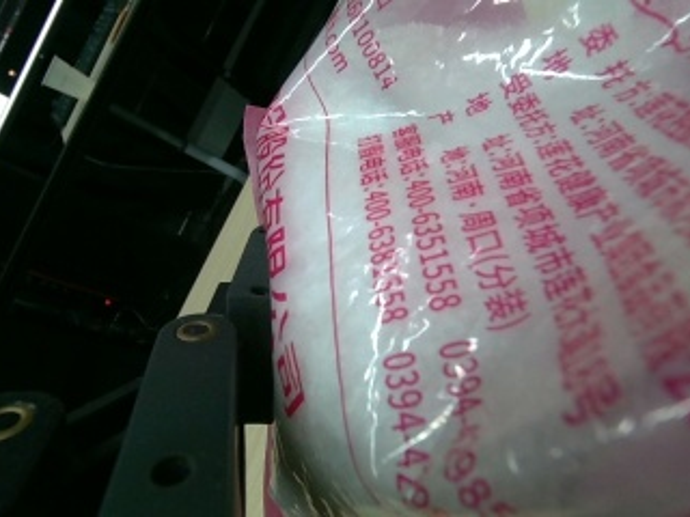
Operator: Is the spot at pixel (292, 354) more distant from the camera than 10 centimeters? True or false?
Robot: False.
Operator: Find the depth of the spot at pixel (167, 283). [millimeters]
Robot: I'd say 1868 millimeters.
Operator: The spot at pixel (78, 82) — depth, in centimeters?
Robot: 127.9 centimeters, roughly.
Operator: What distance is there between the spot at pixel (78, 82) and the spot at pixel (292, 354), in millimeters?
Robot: roughly 1499 millimeters
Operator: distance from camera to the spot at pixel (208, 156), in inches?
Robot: Depth: 63.3 inches.
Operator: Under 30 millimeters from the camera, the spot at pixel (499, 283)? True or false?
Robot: False.
